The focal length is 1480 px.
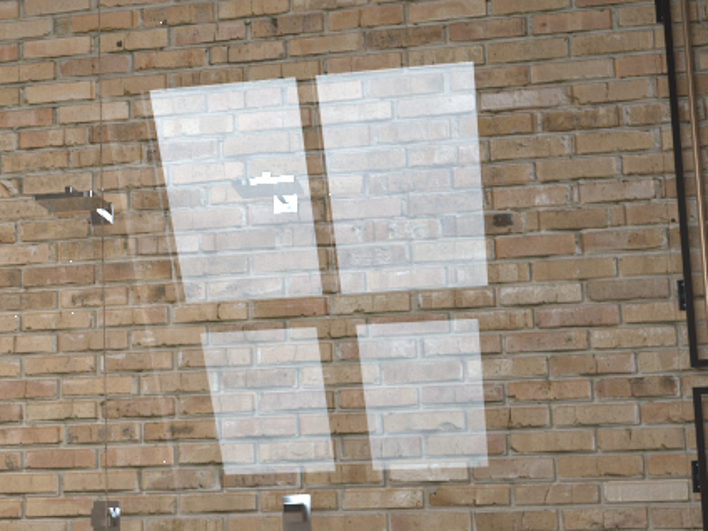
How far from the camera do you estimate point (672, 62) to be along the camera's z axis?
472 centimetres

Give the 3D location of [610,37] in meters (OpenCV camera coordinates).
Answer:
(0.63, -0.56, 3.76)

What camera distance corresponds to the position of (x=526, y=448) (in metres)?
3.62

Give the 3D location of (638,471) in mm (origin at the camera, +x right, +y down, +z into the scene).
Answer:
(664, 486, 3581)

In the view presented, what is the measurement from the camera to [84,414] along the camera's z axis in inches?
147

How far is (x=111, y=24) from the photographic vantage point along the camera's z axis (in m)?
3.91

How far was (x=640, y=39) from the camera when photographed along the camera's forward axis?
3751 mm

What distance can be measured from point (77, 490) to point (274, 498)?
51 centimetres

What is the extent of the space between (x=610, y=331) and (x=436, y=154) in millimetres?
607

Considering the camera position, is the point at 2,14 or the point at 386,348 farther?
the point at 2,14

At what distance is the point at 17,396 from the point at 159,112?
0.83 m

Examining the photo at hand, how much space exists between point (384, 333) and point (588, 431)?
21.2 inches

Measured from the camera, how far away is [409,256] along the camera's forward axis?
3724 mm

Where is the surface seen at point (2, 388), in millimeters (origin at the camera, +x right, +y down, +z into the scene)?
(-913, 320, 3780)

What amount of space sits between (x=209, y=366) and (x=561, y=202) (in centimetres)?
96

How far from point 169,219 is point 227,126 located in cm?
29

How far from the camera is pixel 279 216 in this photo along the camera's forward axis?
3.78 meters

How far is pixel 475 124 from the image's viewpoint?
148 inches

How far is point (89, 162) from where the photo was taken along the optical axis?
386cm
